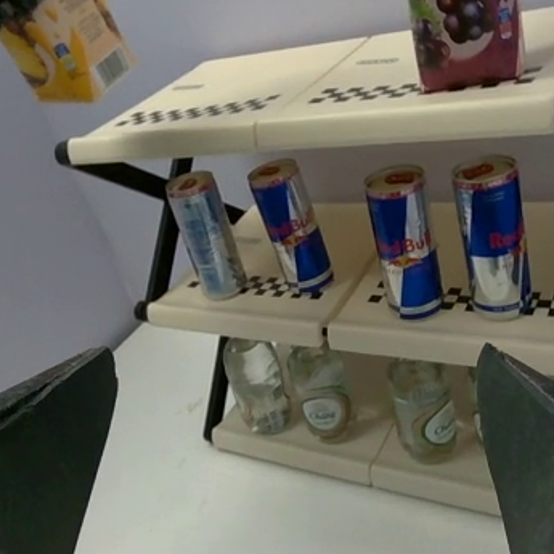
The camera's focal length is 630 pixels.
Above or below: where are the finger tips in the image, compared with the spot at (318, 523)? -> above
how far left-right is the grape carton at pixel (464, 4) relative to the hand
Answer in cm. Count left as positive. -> -10.4
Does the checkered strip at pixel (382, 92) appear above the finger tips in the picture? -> yes
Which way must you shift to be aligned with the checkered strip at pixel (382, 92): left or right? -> right
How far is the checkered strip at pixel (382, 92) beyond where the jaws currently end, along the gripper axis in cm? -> 36.3
